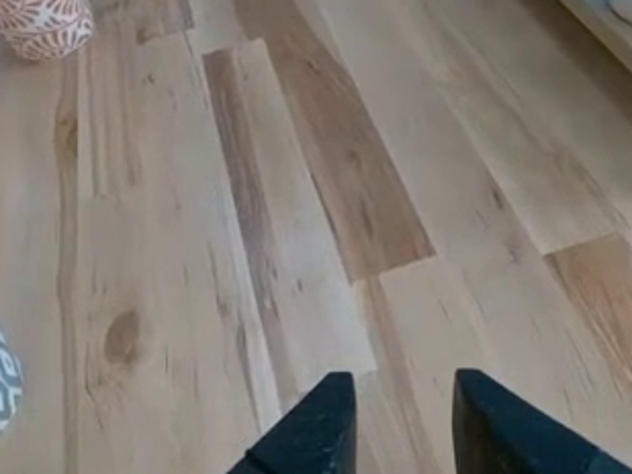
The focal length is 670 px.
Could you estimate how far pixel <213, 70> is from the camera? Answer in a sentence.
Pixel <213, 70> sits about 455 millimetres away.
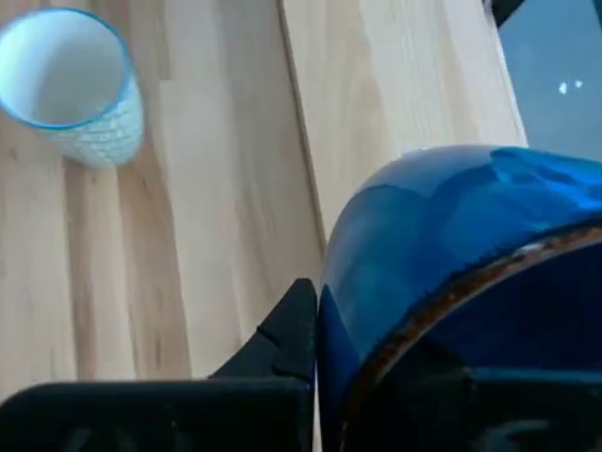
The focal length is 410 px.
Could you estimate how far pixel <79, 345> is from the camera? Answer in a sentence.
Pixel <79, 345> sits about 314 millimetres away.
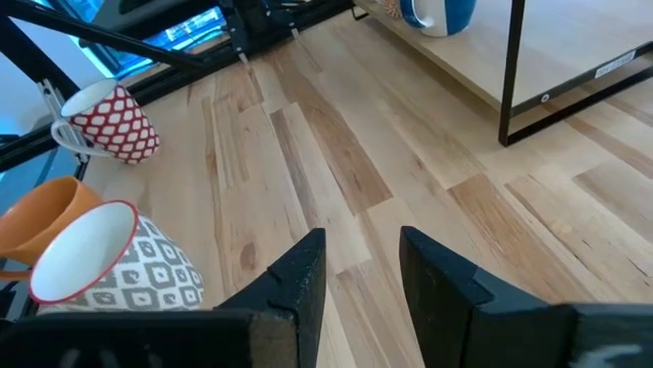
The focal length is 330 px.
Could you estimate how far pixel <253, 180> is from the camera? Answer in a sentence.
Pixel <253, 180> sits about 397 millimetres away.
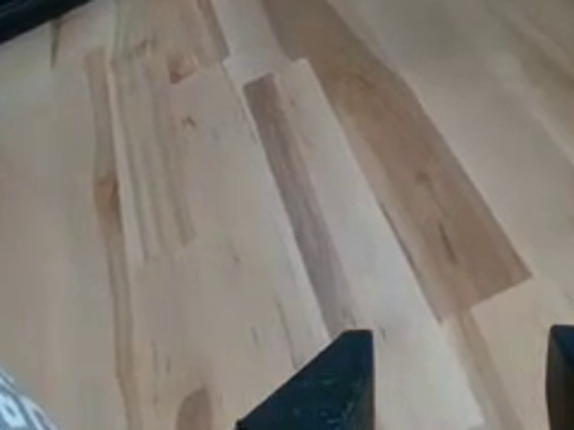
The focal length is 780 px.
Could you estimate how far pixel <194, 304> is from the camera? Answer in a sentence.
Pixel <194, 304> sits about 379 millimetres away.
